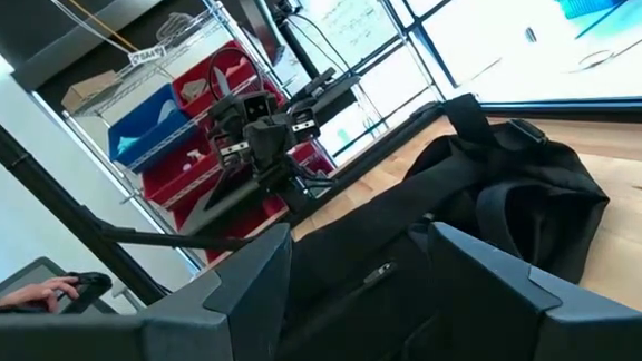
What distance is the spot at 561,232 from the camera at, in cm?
The camera is 29.1 cm from the spot at 561,232.
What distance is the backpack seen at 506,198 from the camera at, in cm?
The camera is 28.5 cm from the backpack seen at 506,198.
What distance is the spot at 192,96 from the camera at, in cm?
The camera is 197.5 cm from the spot at 192,96.
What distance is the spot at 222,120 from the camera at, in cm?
The camera is 65.4 cm from the spot at 222,120.
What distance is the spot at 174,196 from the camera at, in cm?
The camera is 198.5 cm from the spot at 174,196.
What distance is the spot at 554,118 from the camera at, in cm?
The camera is 47.6 cm from the spot at 554,118.
